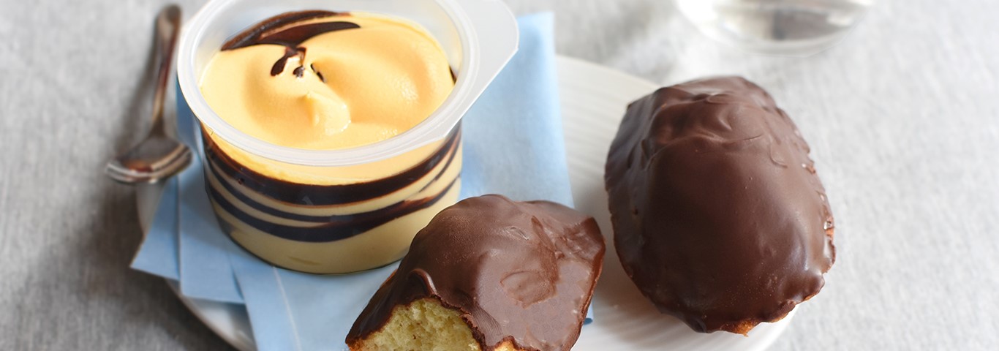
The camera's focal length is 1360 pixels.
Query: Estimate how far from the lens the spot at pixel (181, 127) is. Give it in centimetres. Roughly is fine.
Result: 41 cm
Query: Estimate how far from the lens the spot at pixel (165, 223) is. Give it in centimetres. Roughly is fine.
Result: 38 cm
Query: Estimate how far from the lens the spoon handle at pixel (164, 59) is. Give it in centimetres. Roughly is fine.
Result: 44 cm
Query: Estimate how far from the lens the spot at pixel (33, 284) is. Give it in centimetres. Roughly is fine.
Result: 39 cm
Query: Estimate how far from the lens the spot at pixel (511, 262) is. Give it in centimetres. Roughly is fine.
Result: 33 cm
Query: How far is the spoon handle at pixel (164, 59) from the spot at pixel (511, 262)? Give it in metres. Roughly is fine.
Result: 0.17 m
